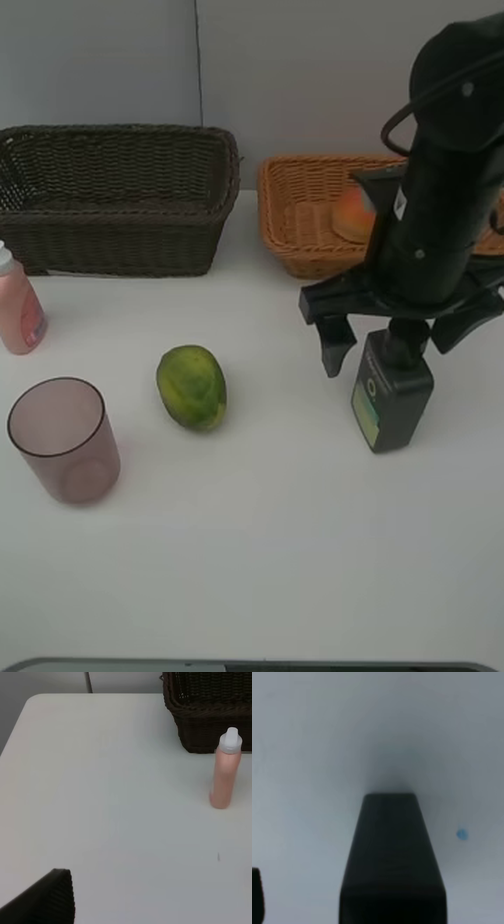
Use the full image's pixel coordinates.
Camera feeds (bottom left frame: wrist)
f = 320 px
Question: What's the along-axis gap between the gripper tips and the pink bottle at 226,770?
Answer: 28.6cm

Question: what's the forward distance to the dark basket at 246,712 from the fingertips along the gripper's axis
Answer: 36.8cm

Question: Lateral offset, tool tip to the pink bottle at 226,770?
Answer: Right by 7.0cm

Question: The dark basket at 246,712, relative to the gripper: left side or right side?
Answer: Right

